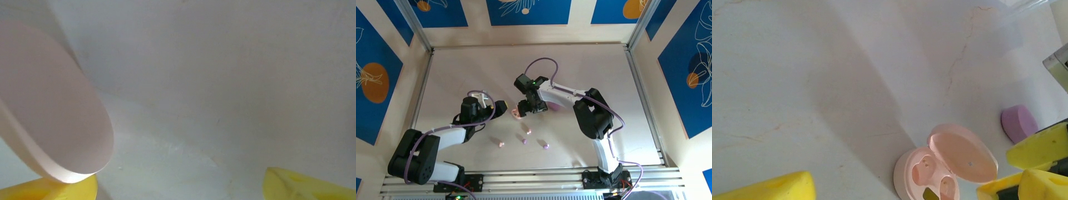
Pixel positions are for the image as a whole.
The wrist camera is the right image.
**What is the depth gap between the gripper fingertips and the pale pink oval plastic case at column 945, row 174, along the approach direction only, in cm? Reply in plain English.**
The remaining forward travel before the fingers are even with the pale pink oval plastic case at column 945, row 174 is 6.9 cm.

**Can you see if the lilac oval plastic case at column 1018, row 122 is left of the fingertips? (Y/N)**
N

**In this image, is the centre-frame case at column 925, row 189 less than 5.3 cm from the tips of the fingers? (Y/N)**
N

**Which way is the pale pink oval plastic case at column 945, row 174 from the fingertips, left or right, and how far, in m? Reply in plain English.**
The TCP must translate sideways to align with the pale pink oval plastic case at column 945, row 174, by 0.022 m right.

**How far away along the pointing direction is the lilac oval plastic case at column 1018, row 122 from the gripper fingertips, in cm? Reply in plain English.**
The gripper's remaining advance to be level with the lilac oval plastic case at column 1018, row 122 is 17.2 cm.

